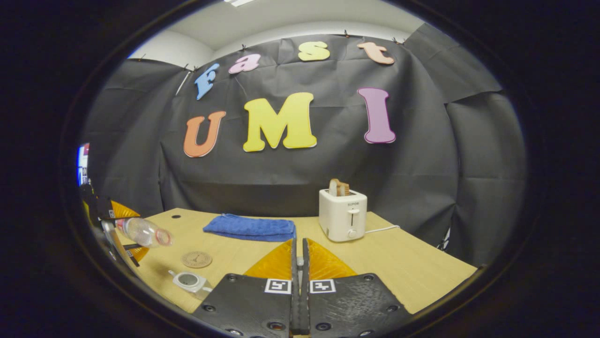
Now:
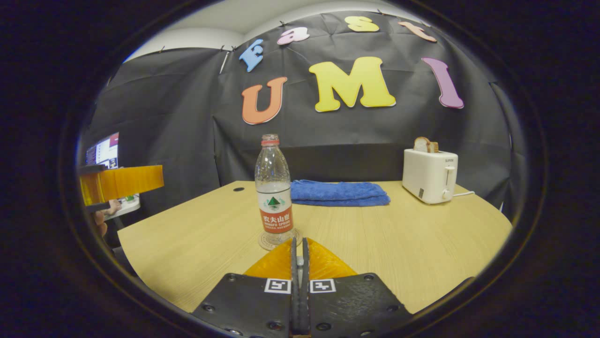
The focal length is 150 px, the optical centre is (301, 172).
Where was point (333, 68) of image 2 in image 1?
[265, 106]
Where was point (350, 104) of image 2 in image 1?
[274, 145]
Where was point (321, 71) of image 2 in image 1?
[254, 108]
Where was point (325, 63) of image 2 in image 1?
[259, 100]
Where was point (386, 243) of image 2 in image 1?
hidden
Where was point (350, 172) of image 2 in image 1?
[270, 209]
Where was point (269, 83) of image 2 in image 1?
[210, 116]
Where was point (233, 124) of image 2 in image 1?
[175, 153]
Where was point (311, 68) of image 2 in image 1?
[246, 105]
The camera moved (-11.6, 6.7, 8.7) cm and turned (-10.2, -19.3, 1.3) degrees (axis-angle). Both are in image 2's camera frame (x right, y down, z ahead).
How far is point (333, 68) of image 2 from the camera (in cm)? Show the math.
Match in image 1: (265, 106)
Lens distortion: too large to triangulate
Depth ~ 54.8 cm
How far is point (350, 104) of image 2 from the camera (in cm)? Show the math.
Match in image 1: (274, 145)
Lens distortion: too large to triangulate
Depth ~ 55.3 cm
